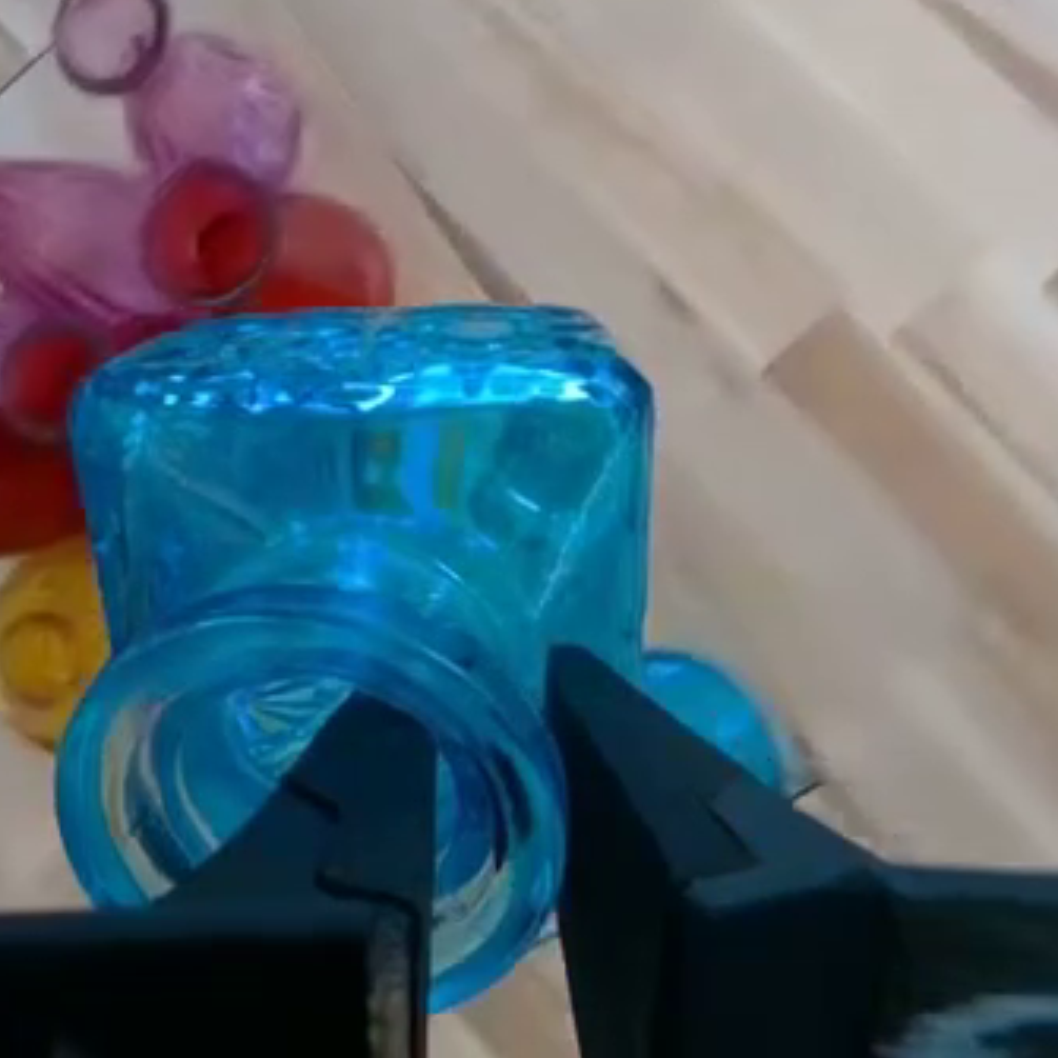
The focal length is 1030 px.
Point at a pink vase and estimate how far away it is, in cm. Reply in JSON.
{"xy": [213, 105], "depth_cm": 34.8}
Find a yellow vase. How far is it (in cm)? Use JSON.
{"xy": [42, 642], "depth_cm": 32.3}
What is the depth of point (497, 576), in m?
0.112
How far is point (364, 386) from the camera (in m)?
0.106
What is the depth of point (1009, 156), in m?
0.375
